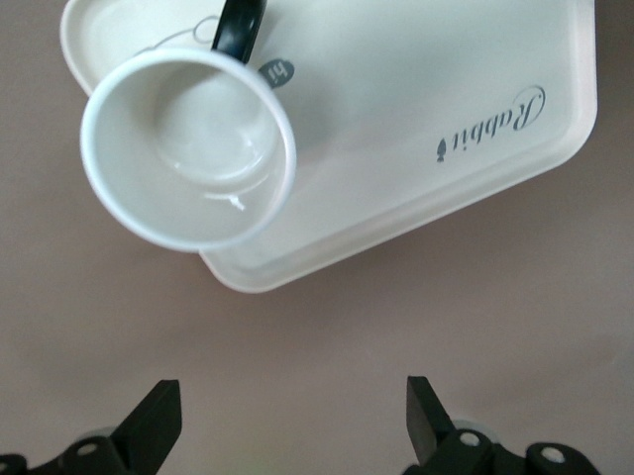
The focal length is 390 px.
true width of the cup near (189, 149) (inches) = 3.8
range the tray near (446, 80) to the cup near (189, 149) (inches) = 7.1
